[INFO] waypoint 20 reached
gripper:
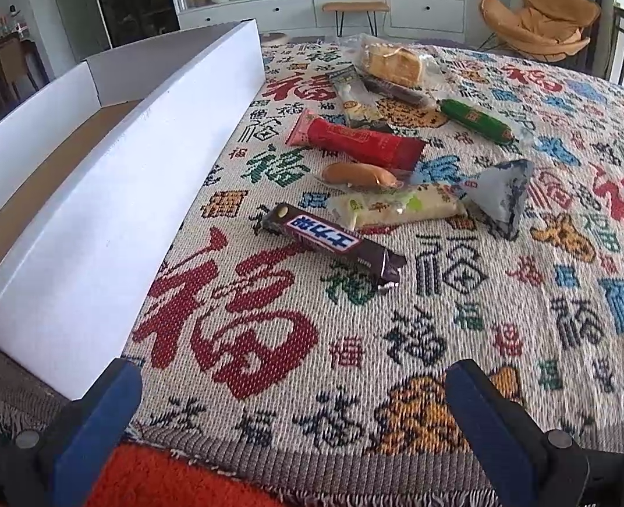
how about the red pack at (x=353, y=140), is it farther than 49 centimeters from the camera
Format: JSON {"answer": false}
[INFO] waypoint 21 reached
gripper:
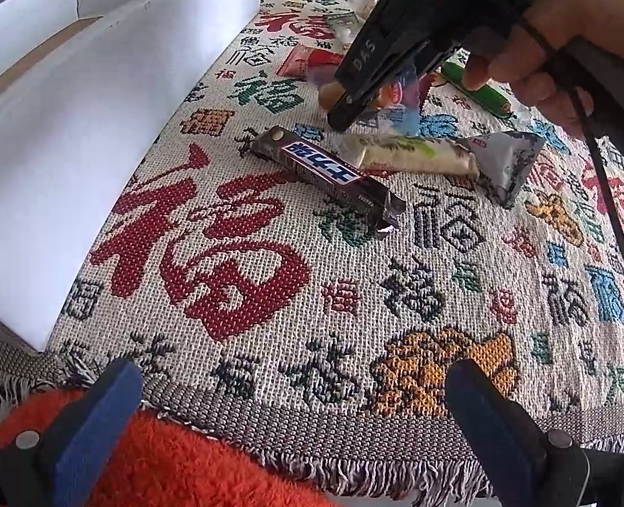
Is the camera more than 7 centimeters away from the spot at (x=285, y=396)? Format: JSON {"answer": true}
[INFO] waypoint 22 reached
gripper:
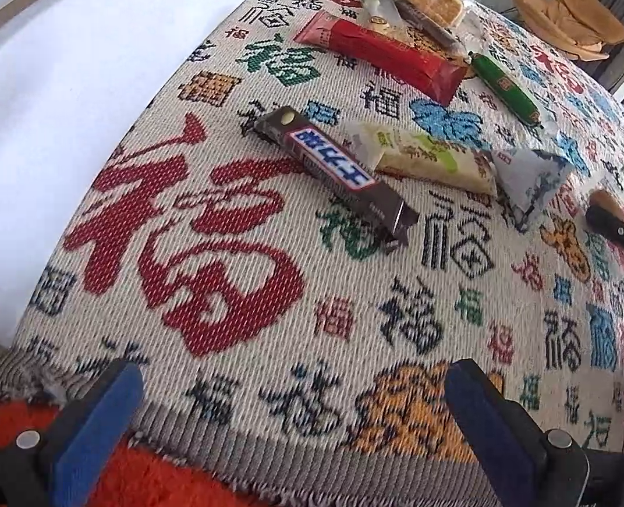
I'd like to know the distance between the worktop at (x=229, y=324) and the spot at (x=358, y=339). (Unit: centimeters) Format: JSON {"answer_cm": 5.7}
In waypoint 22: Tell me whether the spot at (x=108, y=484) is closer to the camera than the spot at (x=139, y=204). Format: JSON {"answer": true}
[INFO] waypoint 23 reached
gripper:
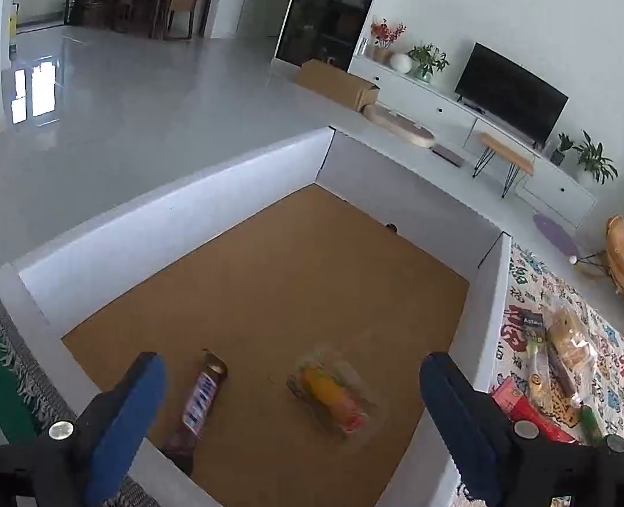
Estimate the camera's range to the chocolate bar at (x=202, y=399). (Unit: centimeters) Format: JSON {"answer_cm": 25.4}
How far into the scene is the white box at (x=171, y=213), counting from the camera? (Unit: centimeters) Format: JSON {"answer_cm": 29.9}
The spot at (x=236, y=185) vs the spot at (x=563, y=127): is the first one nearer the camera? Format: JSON {"answer": true}
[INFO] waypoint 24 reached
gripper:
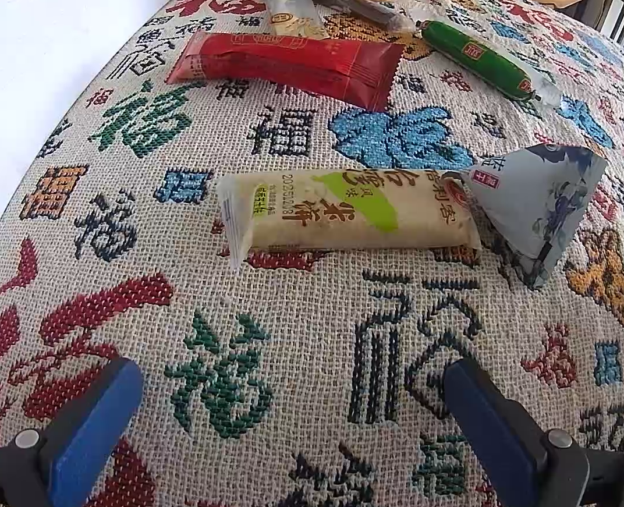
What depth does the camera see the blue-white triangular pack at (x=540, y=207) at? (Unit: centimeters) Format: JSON {"answer_cm": 11.6}
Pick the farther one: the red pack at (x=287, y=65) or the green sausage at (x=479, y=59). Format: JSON {"answer": "green sausage"}
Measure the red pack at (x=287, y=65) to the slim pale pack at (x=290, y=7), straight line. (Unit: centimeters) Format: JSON {"answer_cm": 11.5}
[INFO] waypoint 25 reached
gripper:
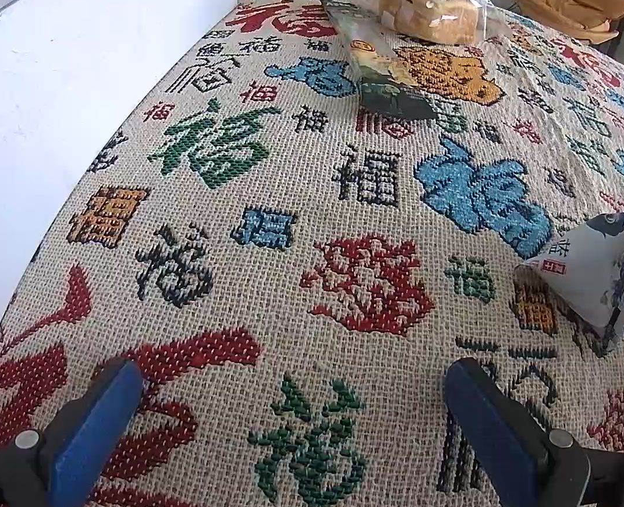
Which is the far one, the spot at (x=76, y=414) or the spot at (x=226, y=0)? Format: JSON {"answer": "spot at (x=226, y=0)"}
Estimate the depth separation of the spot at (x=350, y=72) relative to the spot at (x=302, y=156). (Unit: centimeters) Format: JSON {"answer_cm": 5.5}
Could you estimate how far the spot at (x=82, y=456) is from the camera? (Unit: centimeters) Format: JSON {"answer_cm": 6.1}
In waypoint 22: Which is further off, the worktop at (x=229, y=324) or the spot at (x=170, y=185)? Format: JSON {"answer": "spot at (x=170, y=185)"}
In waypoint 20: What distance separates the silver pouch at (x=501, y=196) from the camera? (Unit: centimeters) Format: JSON {"answer_cm": 23.3}
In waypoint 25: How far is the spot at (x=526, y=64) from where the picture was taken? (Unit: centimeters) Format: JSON {"answer_cm": 26.8}
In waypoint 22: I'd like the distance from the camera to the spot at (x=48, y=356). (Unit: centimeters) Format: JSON {"answer_cm": 11.8}
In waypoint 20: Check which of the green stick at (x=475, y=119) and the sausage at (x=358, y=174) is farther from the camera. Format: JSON {"answer": "green stick"}
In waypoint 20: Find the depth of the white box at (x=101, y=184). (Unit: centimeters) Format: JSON {"answer_cm": 17.1}
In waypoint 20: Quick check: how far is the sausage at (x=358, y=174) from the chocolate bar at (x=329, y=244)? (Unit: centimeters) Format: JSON {"answer_cm": 7.4}
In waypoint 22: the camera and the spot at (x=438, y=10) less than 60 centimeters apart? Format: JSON {"answer": true}
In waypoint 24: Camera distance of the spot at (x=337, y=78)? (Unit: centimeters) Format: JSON {"answer_cm": 15.4}
